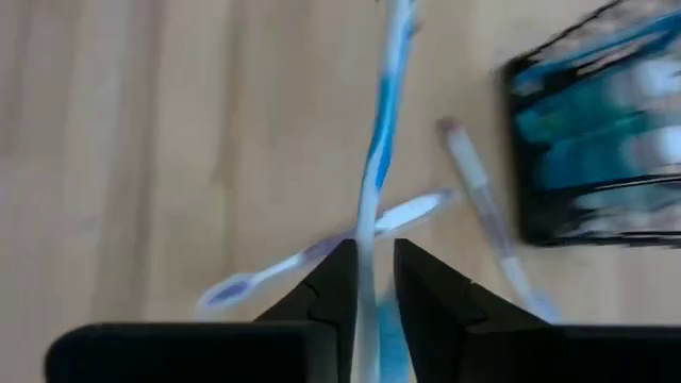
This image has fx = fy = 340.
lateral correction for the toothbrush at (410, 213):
Right: 3.7 centimetres.
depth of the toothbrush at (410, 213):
24.3 centimetres.
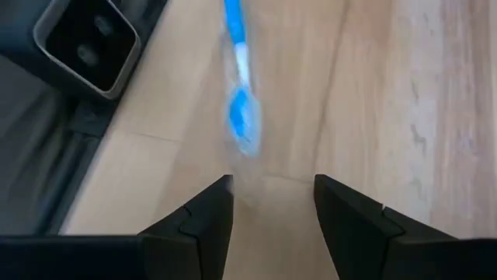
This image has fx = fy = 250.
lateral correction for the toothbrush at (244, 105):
Left: 1.3 centimetres.
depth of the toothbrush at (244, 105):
12.4 centimetres.
